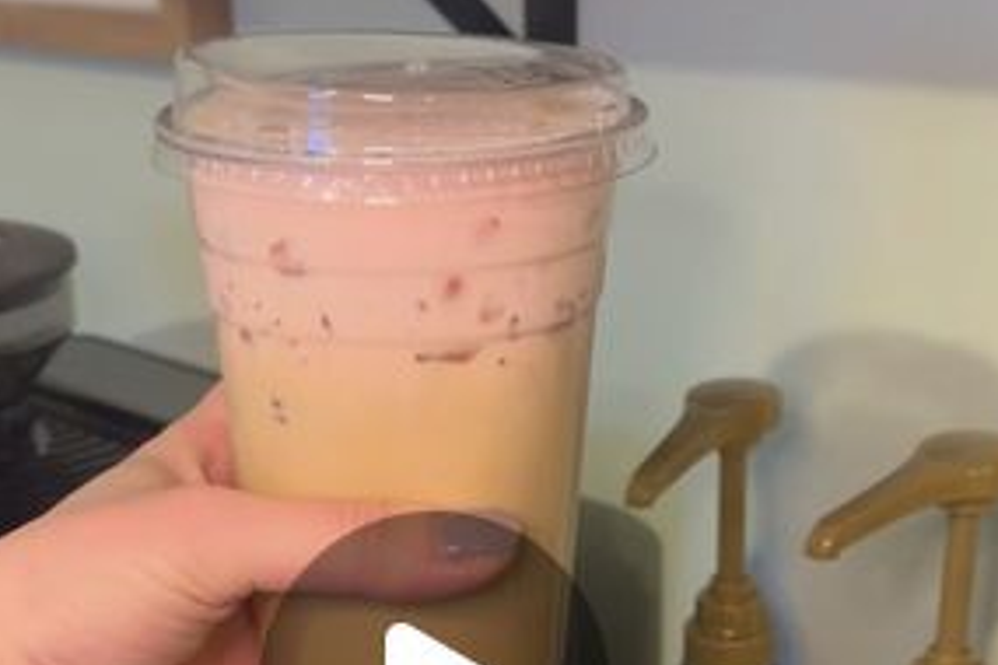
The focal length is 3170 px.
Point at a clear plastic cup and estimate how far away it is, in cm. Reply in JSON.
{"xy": [411, 330], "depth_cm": 71.9}
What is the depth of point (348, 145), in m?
0.72
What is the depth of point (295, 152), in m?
0.72
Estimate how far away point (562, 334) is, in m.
0.74
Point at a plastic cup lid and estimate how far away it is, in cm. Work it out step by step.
Location: (400, 110)
Endpoints: (169, 106), (646, 113)
Size in pixels = sqrt((646 - 169)**2 + (113 - 106)**2) = 477 px
True size ~ 11.1 cm
Distance from the camera = focal length * true size / size in pixels = 3170 * 11.1 / 477 = 73.8 cm
